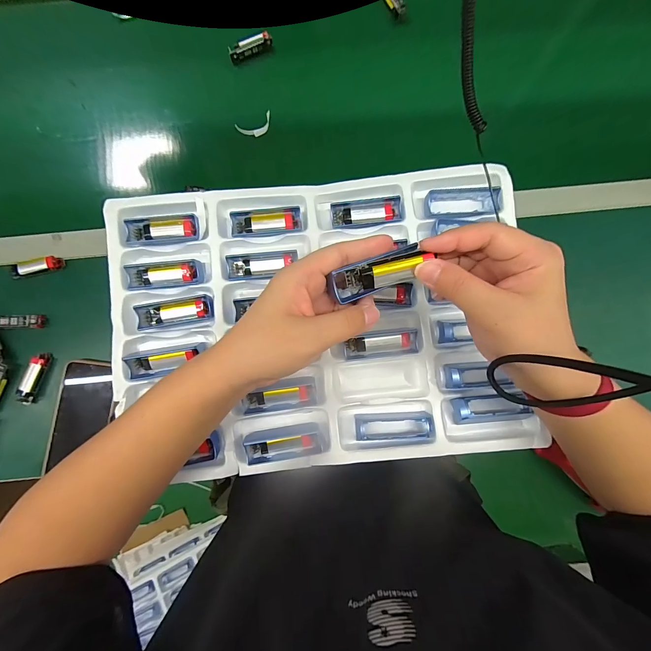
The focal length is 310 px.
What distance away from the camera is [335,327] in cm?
22.0

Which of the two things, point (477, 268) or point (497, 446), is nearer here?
point (477, 268)

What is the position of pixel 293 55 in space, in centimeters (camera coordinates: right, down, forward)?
(-5.5, -45.7, 52.8)

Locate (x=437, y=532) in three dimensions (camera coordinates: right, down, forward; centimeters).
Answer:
(9.4, 17.4, 26.3)

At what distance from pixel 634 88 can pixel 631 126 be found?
11.9 centimetres

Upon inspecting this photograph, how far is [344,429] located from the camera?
13.57 inches

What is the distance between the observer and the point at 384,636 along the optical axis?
180mm

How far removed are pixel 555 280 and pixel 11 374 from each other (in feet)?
2.060

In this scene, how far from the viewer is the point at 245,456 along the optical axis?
1.074 feet

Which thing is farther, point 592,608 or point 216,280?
point 216,280

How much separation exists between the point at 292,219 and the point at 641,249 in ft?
1.657

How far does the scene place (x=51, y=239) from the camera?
46.2 centimetres

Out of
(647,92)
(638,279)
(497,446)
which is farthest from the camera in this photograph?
(647,92)

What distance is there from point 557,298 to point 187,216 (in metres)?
0.357

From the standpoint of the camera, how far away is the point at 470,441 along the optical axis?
0.332 meters

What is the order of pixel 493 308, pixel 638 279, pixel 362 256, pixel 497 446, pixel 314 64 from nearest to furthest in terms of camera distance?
pixel 493 308 < pixel 362 256 < pixel 497 446 < pixel 638 279 < pixel 314 64

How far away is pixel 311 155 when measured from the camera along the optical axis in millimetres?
620

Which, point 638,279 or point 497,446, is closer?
point 497,446

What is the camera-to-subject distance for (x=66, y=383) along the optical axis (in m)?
0.417

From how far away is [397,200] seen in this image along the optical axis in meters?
0.352

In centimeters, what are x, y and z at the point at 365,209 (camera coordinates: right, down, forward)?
(4.6, -13.2, 35.5)

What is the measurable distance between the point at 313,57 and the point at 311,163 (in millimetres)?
162
